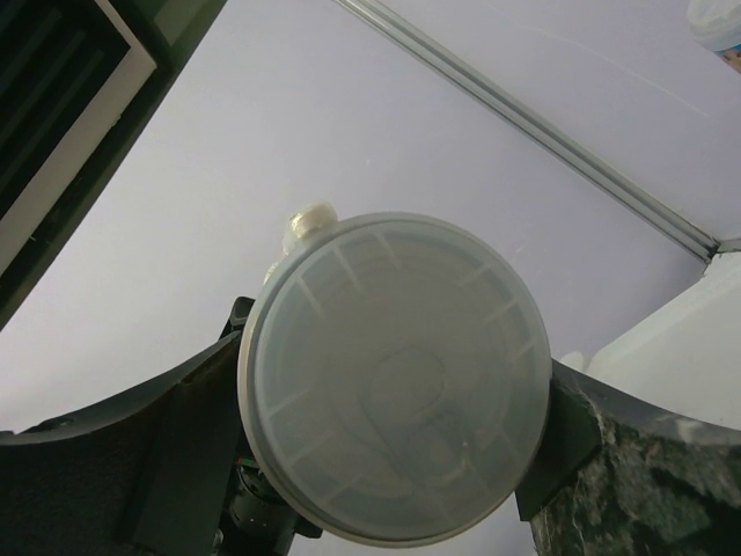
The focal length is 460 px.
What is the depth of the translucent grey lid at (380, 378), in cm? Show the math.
Actual span ≈ 6.6 cm
Opposite edges: (238, 365), (547, 394)
Span in pixels = √((547 - 238)² + (394 - 365)²) = 310 px
Depth = focal length × actual span / span in pixels = 460 × 6.6 / 310 = 9.8 cm
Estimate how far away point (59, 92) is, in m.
1.778
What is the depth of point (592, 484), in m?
0.080
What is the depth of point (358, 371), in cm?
9.2
